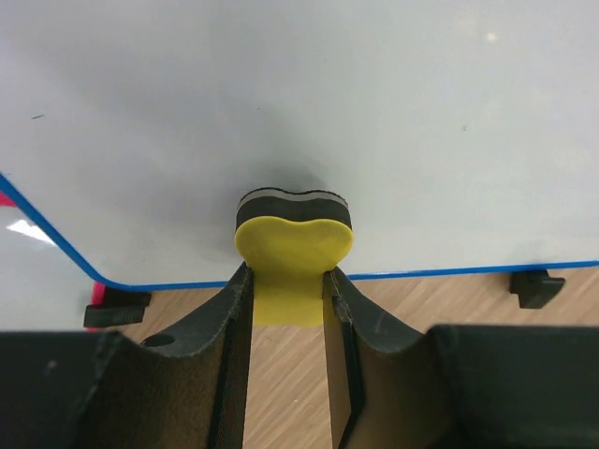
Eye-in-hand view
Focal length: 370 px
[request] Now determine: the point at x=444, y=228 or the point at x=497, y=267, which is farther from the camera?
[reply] The point at x=497, y=267.
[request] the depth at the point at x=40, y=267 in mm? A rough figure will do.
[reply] About 186 millimetres.
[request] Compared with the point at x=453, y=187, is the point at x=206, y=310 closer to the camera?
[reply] Yes.
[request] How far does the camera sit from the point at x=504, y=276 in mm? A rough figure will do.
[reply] About 234 millimetres.
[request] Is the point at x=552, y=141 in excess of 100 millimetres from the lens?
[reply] Yes.
